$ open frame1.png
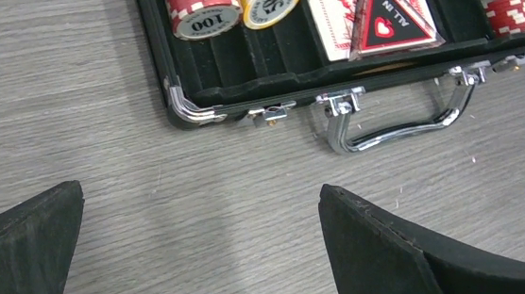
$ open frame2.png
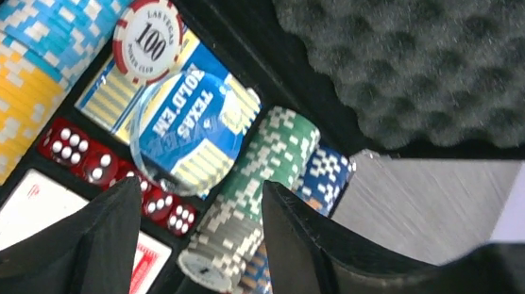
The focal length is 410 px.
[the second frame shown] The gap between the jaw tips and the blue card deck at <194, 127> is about 2.6 in.
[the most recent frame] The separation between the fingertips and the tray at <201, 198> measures 3.1 in.
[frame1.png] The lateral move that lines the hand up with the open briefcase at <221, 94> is 0.4 in right.
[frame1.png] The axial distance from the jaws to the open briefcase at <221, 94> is 2.6 in.
